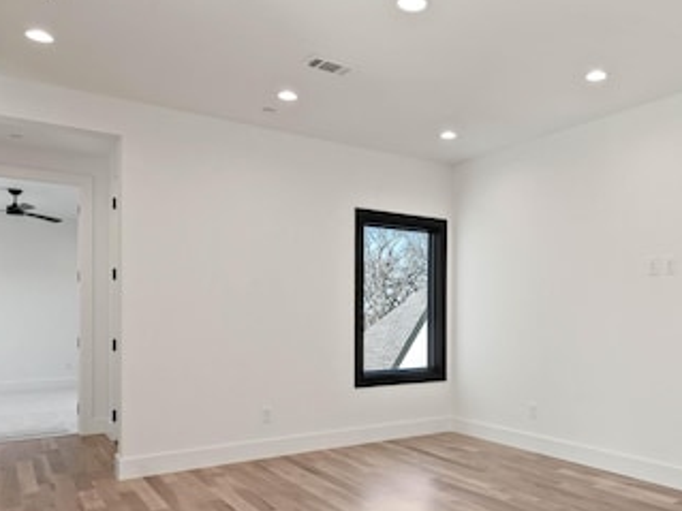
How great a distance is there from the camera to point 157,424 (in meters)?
4.76

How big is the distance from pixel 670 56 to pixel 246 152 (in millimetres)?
3333

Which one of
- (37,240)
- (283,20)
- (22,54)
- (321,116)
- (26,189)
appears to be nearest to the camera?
(283,20)

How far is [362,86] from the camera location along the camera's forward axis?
427 centimetres

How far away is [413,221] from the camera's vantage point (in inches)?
238

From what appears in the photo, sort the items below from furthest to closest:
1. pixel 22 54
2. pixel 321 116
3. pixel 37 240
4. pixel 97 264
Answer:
1. pixel 37 240
2. pixel 97 264
3. pixel 321 116
4. pixel 22 54

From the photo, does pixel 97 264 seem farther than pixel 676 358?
Yes

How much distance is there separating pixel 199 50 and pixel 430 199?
294 centimetres

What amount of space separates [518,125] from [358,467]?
3077 mm

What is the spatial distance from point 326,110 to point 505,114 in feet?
4.57

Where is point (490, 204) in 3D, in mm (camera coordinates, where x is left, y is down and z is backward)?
(-1495, -499, -5741)

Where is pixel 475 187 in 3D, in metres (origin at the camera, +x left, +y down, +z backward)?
(-1.39, -0.68, -5.95)

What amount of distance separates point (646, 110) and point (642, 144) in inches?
9.9

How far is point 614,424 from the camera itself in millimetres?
4253

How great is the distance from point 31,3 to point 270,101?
5.34 ft

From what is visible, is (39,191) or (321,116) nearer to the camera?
(321,116)

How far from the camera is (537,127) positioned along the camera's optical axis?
493 cm

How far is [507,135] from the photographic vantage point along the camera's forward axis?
5.20m

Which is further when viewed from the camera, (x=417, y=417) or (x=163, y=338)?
(x=417, y=417)

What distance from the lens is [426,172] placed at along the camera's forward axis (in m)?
6.15

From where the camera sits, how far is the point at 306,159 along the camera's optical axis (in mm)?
5572

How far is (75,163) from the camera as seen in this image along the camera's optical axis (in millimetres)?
6381

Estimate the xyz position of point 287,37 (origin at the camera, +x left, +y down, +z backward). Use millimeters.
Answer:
(254, -1212, -3598)
